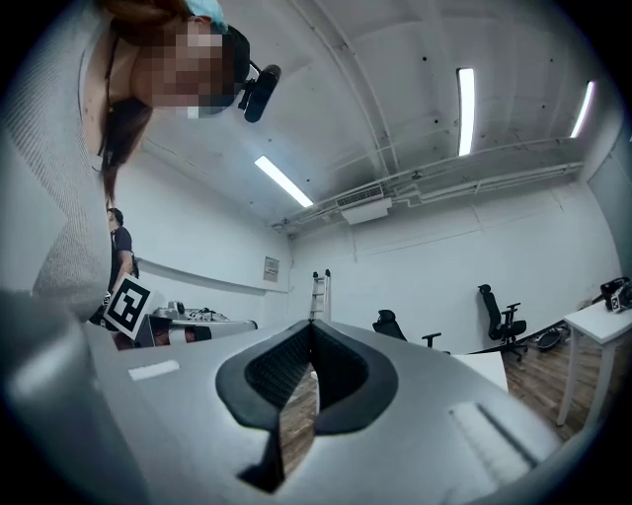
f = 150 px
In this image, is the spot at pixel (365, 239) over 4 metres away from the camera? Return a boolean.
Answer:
False
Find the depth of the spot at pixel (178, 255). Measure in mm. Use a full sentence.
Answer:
Looking through the camera, the spot at pixel (178, 255) is about 1718 millimetres away.
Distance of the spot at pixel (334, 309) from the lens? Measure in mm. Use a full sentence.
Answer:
In camera coordinates, the spot at pixel (334, 309) has a depth of 2764 millimetres.
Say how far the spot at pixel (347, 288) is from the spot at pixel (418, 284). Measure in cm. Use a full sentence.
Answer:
A string stretched from the spot at pixel (347, 288) to the spot at pixel (418, 284) would measure 127.5 centimetres.
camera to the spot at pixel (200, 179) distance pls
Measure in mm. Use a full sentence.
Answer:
Along the camera's viewing axis, the spot at pixel (200, 179) is 2177 millimetres out.
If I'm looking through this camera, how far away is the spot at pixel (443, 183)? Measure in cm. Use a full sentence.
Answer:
The spot at pixel (443, 183) has a depth from the camera of 204.0 centimetres.
